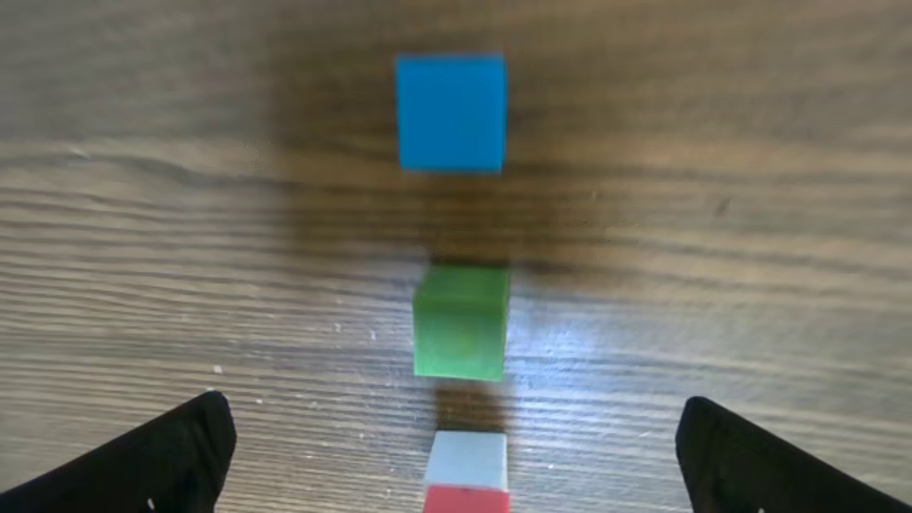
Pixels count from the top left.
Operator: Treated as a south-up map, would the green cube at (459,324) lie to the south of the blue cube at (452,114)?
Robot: no
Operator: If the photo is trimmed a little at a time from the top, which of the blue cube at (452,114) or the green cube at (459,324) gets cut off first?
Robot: the blue cube
